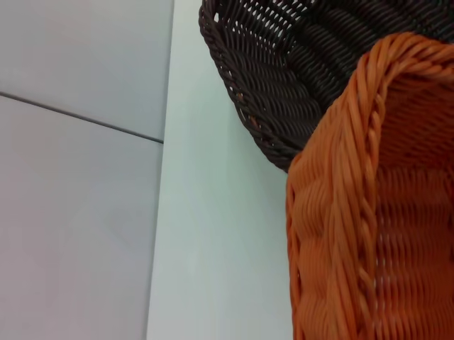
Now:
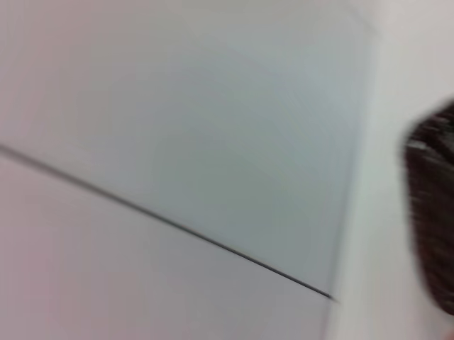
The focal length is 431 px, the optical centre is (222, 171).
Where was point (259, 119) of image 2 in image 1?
out of view
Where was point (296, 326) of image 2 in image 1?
[125, 176]
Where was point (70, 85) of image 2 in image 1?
out of view
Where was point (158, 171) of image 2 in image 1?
out of view
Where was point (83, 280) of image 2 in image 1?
out of view
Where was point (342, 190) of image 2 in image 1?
[155, 26]
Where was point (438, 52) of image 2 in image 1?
out of view
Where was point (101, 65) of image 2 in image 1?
out of view
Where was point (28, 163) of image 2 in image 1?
out of view
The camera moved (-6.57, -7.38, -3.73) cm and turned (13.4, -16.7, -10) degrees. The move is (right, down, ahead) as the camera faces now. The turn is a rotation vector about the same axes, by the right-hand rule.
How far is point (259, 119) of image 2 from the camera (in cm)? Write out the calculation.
Match in image 1: out of view, so can't triangulate
Estimated depth ≈ 52.2 cm
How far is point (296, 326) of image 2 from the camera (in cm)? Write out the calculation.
Match in image 1: (125, 176)
Lens distortion: small
With the camera's turn undone = (125, 176) rotated by (-13.4, 16.7, 10) degrees = (243, 272)
Parallax in y = 272 - 326 = -54 px
Pixels from centre = 272 - 171 = 101 px
Depth = (focal length · move down - pixels from centre · move ahead) / parallax = (431 · (-7.38) - 101 · (-3.73)) / (-54) = (-3180.78 - (-376.73)) / (-54) = -2804.05 / (-54) = 51.9 cm
